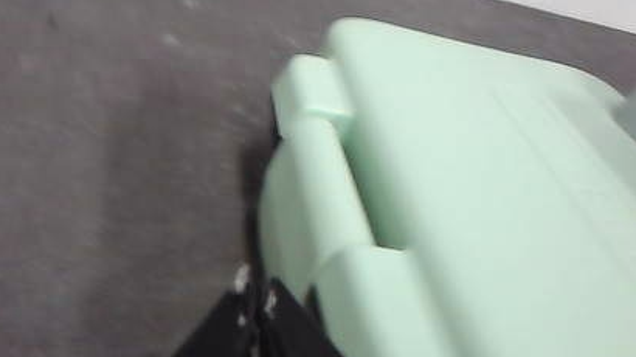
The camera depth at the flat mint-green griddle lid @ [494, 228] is 22.7 cm.
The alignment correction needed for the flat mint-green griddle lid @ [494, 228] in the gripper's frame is 7.5 cm right and 3.7 cm down.
